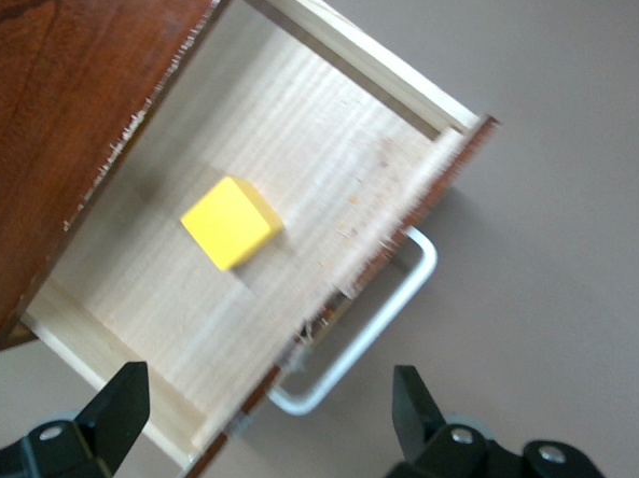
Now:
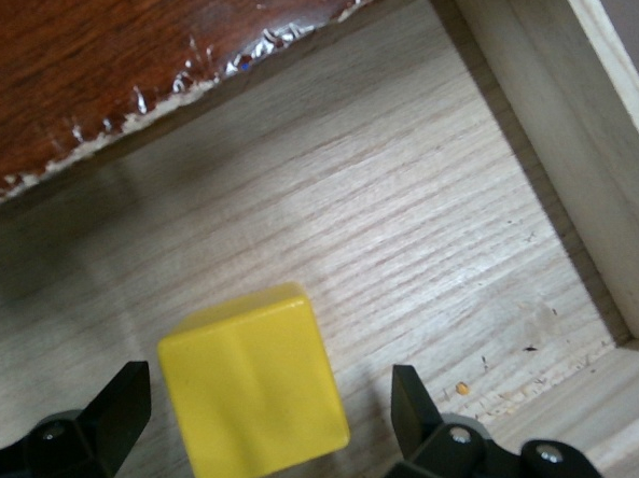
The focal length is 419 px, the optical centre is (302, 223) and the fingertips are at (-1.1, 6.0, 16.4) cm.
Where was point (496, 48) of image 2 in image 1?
[293, 17]
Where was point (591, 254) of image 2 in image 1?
[397, 99]
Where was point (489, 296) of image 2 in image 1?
[349, 146]
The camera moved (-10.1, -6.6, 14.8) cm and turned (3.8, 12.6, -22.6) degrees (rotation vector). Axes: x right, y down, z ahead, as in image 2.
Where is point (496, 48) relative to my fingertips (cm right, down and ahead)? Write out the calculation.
Same point in image 1: (293, 17)
Lens distortion: small
Without the rotation = (293, 17) rotated by (-3.8, -12.6, 22.6) degrees = (277, 43)
Disparity in x = 277 - 496 = -219 px
Pixels from centre = 277 - 302 = -25 px
Depth = (focal length * move right - pixels from centre * move ahead) / disparity = (419 * (-10.1) - (-25) * 14.8) / (-219) = (-4231.9 - (-370)) / (-219) = -3861.9 / (-219) = 17.6 cm
Right of the camera = (x - centre x) * depth / focal length = (496 - 302) * 17.6 / 419 = 8.1 cm
Down from the camera = (y - centre y) * depth / focal length = (48 - 223) * 17.6 / 419 = -7.4 cm
Offset = (right, down, depth) - fingertips = (8.1, -7.4, 17.6) - (-1.1, 6.0, 16.4) = (9.2, -13.4, 1.2) cm
Is that point where the fingertips would close? no
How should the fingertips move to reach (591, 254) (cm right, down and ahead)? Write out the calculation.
Same point in image 1: (397, 99)
Lens distortion: small
Without the rotation = (397, 99) rotated by (-3.8, -12.6, 22.6) degrees = (338, 158)
Disparity in x = 338 - 591 = -253 px
Pixels from centre = 338 - 302 = 36 px
Depth = (focal length * move right - pixels from centre * move ahead) / disparity = (419 * (-10.1) - 36 * 14.8) / (-253) = (-4231.9 - 532.8) / (-253) = -4764.7 / (-253) = 18.8 cm
Right of the camera = (x - centre x) * depth / focal length = (591 - 302) * 18.8 / 419 = 13.0 cm
Down from the camera = (y - centre y) * depth / focal length = (254 - 223) * 18.8 / 419 = 1.4 cm
Offset = (right, down, depth) - fingertips = (13.0, 1.4, 18.8) - (-1.1, 6.0, 16.4) = (14.1, -4.6, 2.4) cm
Is that point where the fingertips would close? no
